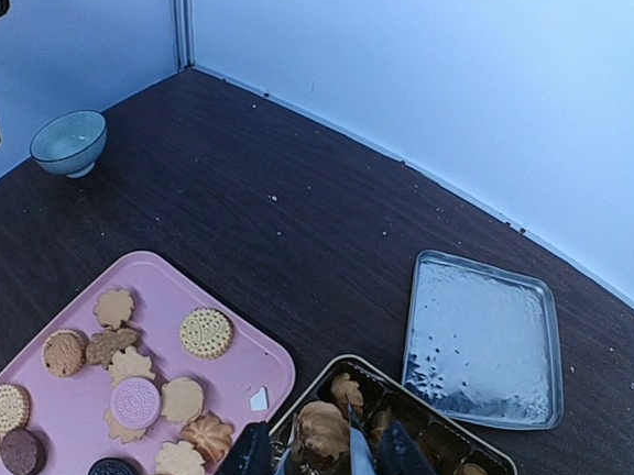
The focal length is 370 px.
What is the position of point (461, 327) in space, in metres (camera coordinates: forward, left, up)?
(0.361, -0.150, -0.093)

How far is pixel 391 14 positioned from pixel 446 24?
76 mm

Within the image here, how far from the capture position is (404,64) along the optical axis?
0.461 meters

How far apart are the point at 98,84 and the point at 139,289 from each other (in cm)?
43.7

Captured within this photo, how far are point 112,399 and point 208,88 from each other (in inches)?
20.88

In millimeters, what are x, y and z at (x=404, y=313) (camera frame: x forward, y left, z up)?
(370, -89, -78)

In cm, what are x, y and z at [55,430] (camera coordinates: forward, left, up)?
(24.1, 23.0, -16.9)

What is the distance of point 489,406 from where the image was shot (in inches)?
12.16

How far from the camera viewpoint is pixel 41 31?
0.401 m

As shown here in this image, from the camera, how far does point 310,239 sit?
41.8 cm

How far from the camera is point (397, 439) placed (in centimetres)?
7.6

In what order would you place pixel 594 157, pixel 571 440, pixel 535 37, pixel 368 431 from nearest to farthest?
pixel 368 431, pixel 571 440, pixel 535 37, pixel 594 157

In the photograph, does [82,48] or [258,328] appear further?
[82,48]

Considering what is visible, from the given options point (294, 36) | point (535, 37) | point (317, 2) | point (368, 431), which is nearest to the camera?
point (368, 431)

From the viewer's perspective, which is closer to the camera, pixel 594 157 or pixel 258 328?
pixel 258 328

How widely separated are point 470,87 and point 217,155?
1.143 feet

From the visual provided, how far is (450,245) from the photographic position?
0.437 metres

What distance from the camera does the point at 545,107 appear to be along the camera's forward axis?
1.245ft

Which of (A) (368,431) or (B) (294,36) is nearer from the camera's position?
(A) (368,431)

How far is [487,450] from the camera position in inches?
9.27

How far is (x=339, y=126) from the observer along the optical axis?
1.940 ft

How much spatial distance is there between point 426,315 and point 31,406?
400 mm

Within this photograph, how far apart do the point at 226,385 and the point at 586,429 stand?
38.0 centimetres
